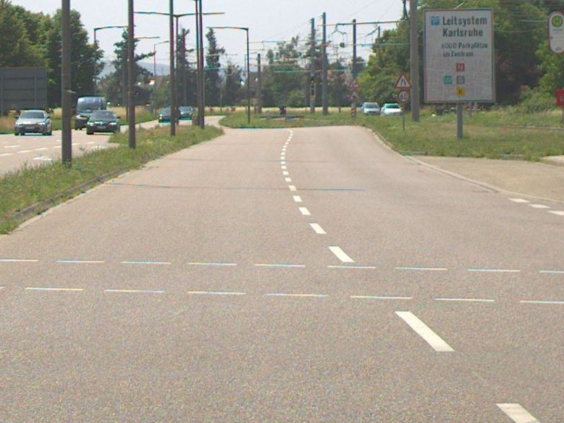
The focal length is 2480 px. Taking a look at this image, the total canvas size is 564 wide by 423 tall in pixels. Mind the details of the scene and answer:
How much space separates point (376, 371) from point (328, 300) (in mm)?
5362

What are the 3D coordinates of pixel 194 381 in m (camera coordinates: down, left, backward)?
(0.93, 0.49, -13.79)

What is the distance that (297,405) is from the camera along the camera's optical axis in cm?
1265

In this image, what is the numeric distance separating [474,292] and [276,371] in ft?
21.8

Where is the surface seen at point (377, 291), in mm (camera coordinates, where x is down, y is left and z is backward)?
(663, -800, -20803)

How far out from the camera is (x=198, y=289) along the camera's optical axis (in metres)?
20.9

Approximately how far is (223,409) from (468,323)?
5.53 metres

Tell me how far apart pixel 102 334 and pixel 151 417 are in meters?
4.41

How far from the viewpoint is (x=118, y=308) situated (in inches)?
730

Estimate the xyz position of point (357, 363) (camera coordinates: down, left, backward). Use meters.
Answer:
(0.90, -0.45, -14.81)

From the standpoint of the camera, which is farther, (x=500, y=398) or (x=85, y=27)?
(x=85, y=27)

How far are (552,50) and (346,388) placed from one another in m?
61.6

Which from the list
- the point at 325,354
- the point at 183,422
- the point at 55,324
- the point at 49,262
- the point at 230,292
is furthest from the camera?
the point at 49,262

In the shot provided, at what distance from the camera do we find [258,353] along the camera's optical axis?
15.4 meters

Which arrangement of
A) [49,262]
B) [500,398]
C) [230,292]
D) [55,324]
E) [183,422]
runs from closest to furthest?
1. [183,422]
2. [500,398]
3. [55,324]
4. [230,292]
5. [49,262]

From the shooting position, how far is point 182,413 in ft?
40.2

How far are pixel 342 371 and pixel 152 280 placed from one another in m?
7.72

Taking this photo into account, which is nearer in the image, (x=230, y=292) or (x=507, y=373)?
(x=507, y=373)

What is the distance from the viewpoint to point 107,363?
14644 mm

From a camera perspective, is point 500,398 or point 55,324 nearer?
point 500,398

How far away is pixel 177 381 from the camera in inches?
543

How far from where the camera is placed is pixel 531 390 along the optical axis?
13.5 m

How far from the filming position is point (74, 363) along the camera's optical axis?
14546mm
